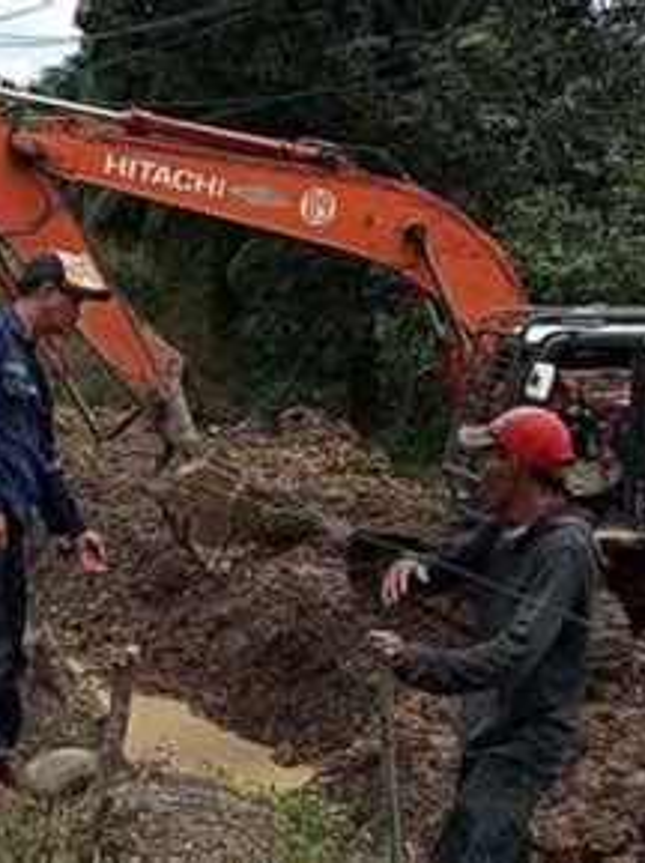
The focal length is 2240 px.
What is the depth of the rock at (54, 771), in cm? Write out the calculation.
Edge pixels: (17, 779), (100, 763)
Physical size ≈ 30.5 cm
Apparent size = √((100 - 17)² + (779 - 763)²) = 85 px
Distance = focal length × physical size / apparent size = 2240 × 30.5 / 85 = 803.8 cm
